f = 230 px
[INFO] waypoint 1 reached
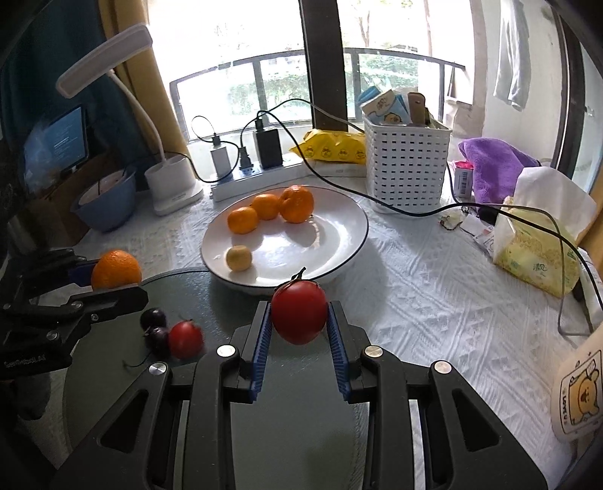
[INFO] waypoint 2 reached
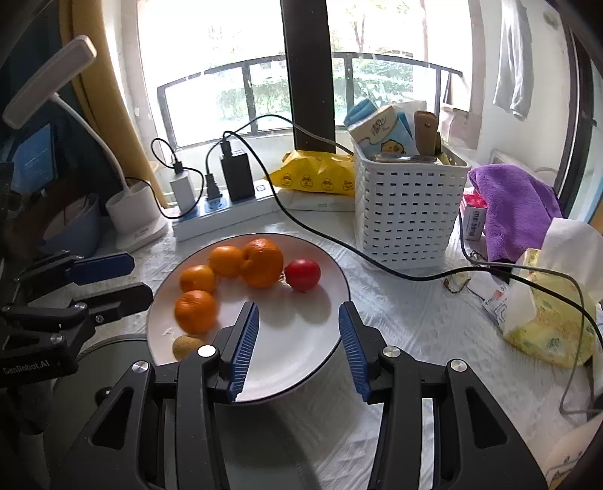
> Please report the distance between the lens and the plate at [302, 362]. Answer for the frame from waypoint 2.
About 15.0cm.
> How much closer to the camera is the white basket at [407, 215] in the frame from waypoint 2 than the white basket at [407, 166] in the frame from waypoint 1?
5.3cm.
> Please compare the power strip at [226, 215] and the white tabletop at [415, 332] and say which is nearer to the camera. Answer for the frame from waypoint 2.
The white tabletop.
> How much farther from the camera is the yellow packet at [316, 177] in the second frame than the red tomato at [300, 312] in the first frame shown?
18.8cm.
